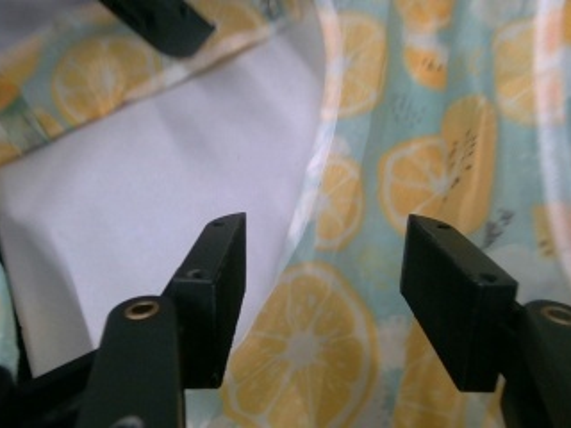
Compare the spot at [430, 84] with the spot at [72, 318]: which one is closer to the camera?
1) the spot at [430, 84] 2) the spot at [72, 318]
2
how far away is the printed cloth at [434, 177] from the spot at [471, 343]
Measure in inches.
3 in
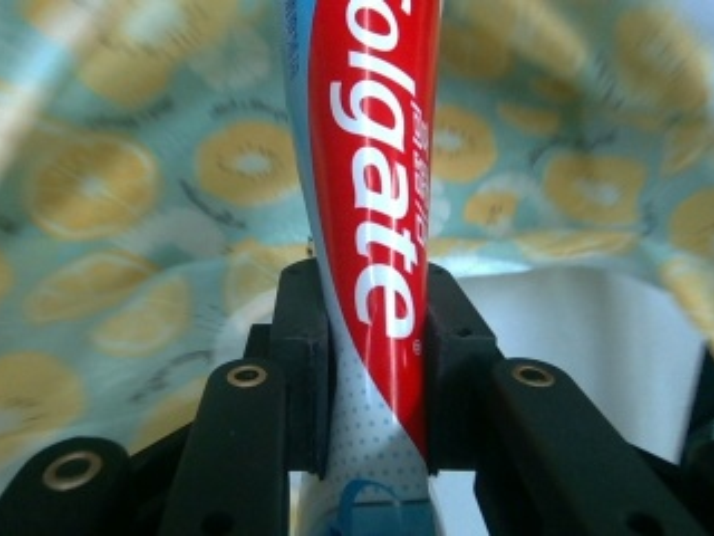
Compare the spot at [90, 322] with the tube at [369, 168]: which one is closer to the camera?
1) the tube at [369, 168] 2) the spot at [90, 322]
1
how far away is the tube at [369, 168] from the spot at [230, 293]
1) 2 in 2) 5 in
2
